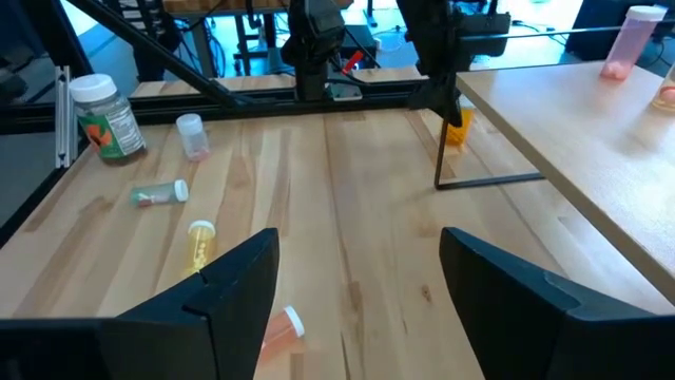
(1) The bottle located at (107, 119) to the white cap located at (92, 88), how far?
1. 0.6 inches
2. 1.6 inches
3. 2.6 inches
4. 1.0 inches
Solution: 2
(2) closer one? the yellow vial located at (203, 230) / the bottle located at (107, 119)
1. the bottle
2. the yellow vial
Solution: 2
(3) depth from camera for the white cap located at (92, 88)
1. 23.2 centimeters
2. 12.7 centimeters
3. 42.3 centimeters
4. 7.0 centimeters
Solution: 3
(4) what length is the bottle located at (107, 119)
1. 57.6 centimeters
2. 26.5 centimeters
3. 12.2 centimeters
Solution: 3
